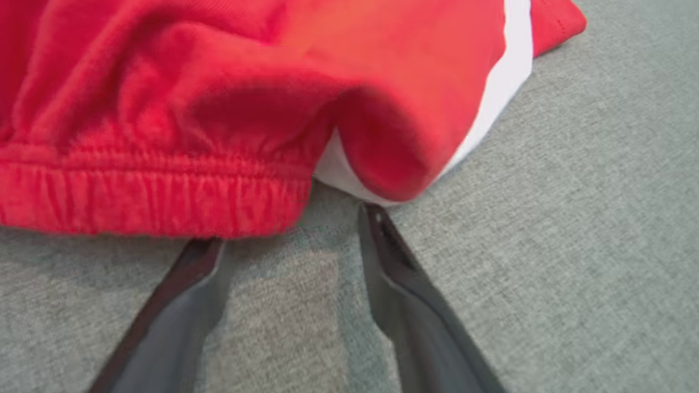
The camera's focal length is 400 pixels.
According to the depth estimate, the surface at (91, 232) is seventy-nine millimetres from the camera.
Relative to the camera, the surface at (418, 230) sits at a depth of one hundred twenty millimetres.
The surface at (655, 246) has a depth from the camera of one hundred forty-eight millimetres.
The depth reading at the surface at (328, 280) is one hundred four millimetres.
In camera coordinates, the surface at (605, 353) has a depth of one hundred twenty-one millimetres.
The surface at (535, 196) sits one hundred forty-one millimetres from the camera.
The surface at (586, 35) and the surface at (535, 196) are one hundred sixteen millimetres apart.
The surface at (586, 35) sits two hundred seven millimetres from the camera.
